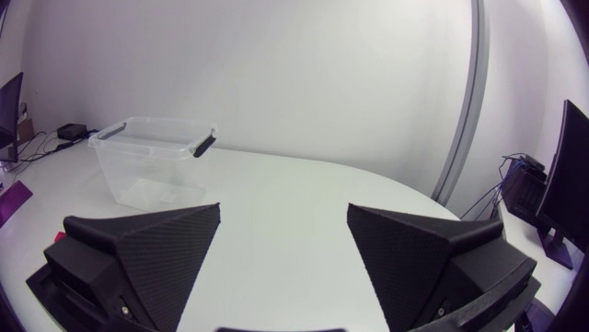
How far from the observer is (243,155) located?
2.470ft

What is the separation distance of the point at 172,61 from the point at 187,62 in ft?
0.23

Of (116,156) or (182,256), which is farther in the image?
(116,156)

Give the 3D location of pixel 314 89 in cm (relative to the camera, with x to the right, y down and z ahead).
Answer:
(9.7, -22.6, 69.6)

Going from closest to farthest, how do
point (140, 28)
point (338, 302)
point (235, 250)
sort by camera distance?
1. point (338, 302)
2. point (235, 250)
3. point (140, 28)

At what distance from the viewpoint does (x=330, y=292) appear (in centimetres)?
28.9

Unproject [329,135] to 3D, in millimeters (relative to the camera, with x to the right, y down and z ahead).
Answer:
(161, -75, 759)

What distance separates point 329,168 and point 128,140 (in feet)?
2.14

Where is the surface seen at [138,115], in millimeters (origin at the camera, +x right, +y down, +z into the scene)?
(-658, -177, 753)

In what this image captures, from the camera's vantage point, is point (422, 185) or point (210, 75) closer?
point (210, 75)

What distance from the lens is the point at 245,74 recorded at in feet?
2.24

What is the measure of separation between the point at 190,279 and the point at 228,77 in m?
0.72

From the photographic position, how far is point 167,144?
1.585 feet

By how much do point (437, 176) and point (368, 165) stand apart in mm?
394

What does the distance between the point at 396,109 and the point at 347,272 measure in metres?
0.62

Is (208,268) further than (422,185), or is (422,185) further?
(422,185)

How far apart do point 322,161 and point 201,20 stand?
27.52 inches

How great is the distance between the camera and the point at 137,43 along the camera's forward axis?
2.046ft

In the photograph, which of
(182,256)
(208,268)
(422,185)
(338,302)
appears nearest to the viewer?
(182,256)

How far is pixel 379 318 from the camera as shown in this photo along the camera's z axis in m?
0.23

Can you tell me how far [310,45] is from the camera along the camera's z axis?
0.63 meters

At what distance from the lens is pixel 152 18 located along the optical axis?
583 millimetres

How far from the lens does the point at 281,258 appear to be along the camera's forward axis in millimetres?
353
